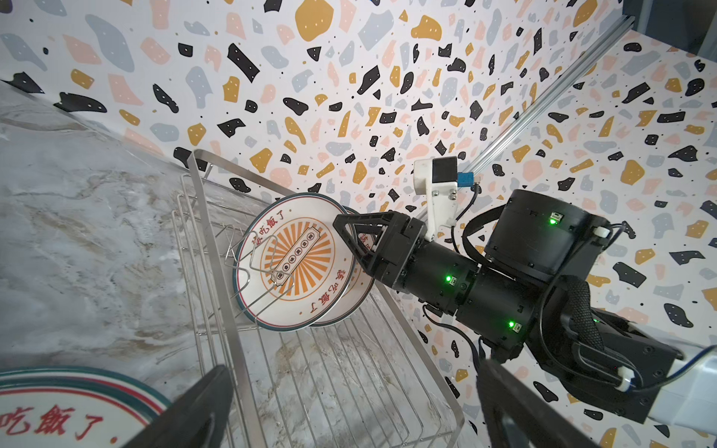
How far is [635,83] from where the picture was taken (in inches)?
26.31

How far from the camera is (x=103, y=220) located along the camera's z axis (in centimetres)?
28.7

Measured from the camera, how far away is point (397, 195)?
0.80 metres

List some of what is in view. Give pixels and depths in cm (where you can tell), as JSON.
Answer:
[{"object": "silver wire dish rack", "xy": [215, 279]}, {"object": "sunburst plate", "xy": [58, 411], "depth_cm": 15.7}]

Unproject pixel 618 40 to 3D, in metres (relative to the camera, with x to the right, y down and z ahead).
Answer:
(0.743, -0.514, 0.707)

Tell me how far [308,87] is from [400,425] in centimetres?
59.5

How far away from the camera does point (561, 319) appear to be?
0.20 meters

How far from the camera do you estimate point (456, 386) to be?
28.02 inches

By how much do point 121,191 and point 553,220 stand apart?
18.91 inches

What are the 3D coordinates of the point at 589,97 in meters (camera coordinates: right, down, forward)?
(0.674, -0.372, 0.718)

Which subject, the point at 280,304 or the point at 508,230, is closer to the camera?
the point at 508,230

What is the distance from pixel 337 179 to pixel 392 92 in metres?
0.23

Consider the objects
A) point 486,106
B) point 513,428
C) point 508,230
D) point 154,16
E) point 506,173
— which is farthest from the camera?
point 506,173

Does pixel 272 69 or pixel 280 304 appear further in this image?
pixel 272 69

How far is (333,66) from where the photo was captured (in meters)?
0.48

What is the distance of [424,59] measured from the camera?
549 millimetres

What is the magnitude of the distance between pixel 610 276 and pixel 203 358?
2.826 ft

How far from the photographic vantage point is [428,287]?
0.791ft
